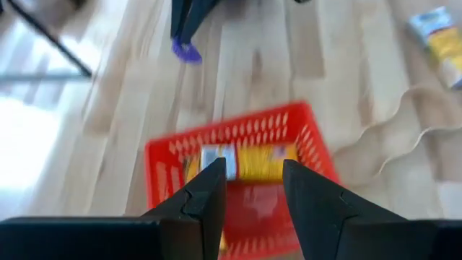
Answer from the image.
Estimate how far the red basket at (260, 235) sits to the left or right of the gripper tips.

0.016 m to the right

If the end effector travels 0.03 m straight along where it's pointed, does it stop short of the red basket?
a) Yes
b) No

a

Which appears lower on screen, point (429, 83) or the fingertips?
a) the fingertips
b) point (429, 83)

a

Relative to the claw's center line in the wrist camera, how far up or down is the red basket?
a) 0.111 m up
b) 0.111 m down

b

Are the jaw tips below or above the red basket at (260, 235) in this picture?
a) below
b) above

b

